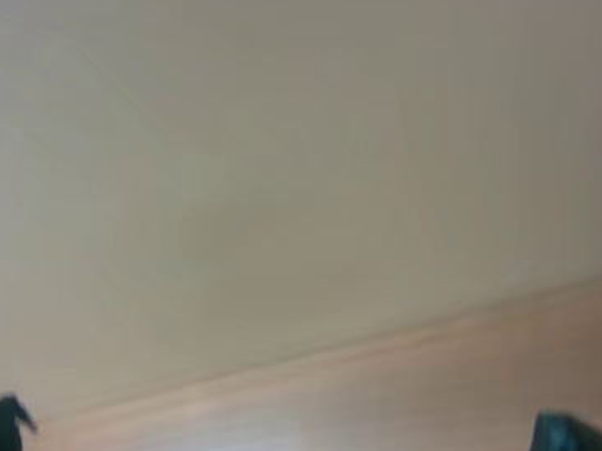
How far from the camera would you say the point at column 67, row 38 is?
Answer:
0.348 metres.
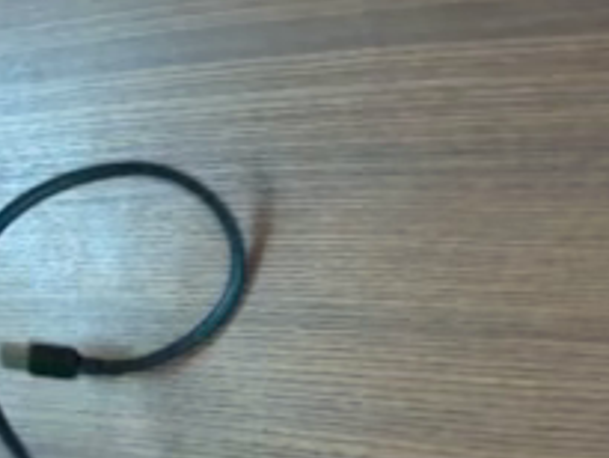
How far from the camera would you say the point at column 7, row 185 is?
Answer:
0.401 metres.
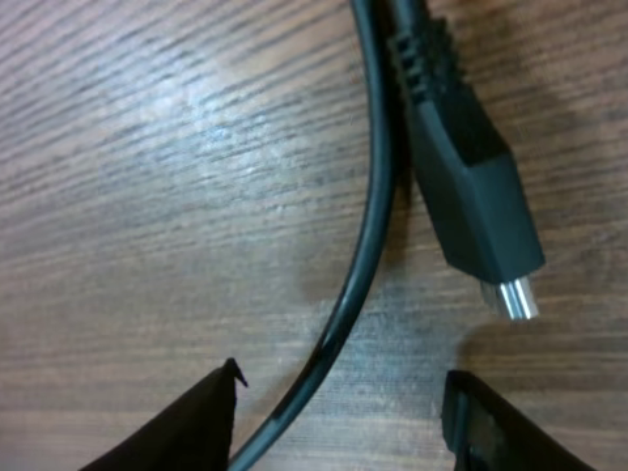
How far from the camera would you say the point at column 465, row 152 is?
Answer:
0.064 metres.
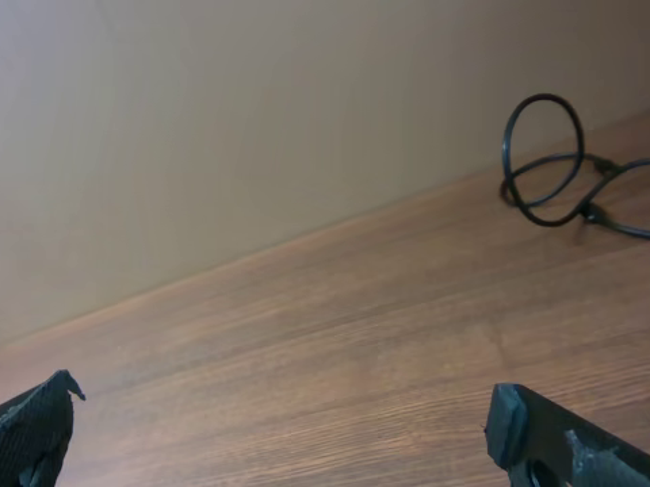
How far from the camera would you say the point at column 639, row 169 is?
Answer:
0.464 metres.
